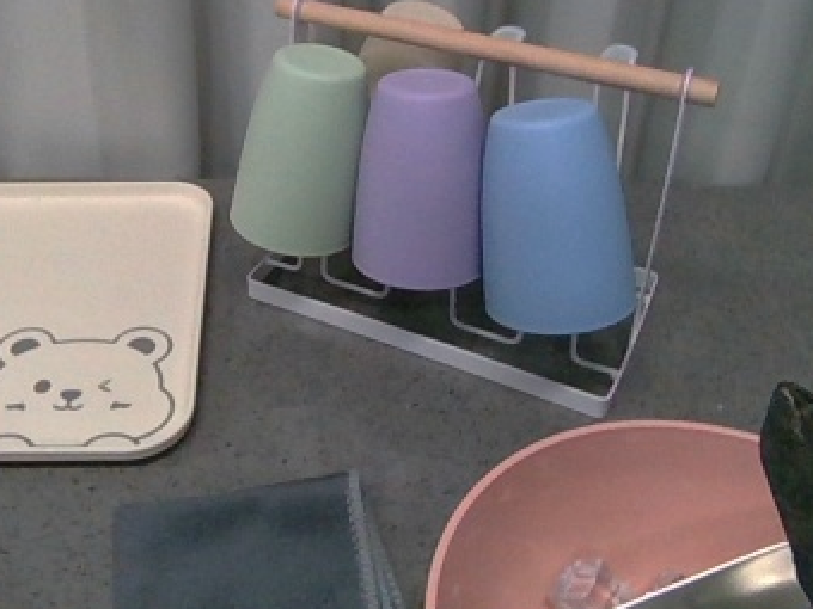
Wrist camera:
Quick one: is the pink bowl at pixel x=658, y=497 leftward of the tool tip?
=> No
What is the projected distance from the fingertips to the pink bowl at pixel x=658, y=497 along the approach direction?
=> 197 mm
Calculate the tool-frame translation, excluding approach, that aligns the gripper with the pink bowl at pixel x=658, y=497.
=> 148 mm to the right, 232 mm down
